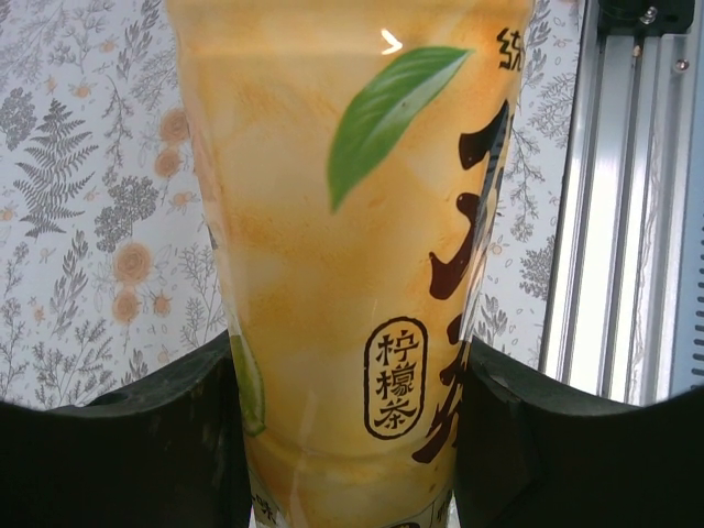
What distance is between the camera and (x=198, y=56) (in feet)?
0.20

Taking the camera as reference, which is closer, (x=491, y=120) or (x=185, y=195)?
(x=491, y=120)

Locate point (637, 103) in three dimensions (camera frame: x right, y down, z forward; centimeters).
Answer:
(24.5, -13.6, 36.1)

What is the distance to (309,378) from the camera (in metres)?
0.07

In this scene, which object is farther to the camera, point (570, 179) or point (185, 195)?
point (185, 195)

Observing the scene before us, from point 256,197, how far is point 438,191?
2.6 centimetres

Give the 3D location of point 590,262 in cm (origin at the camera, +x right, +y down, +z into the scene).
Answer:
(19.6, -0.2, 34.6)

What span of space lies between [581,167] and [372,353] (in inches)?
14.22

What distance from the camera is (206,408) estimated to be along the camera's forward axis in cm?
8.3

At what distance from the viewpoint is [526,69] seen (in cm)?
38.3

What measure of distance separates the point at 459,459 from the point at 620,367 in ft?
0.97

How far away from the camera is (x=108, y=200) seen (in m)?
0.44

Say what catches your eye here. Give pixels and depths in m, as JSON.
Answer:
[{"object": "amber bottle", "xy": [331, 276], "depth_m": 0.065}]

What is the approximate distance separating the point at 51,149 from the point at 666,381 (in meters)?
0.62

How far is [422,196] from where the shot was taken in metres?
0.06

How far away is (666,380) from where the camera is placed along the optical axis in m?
0.32

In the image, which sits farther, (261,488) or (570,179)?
(570,179)

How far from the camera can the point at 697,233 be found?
335mm
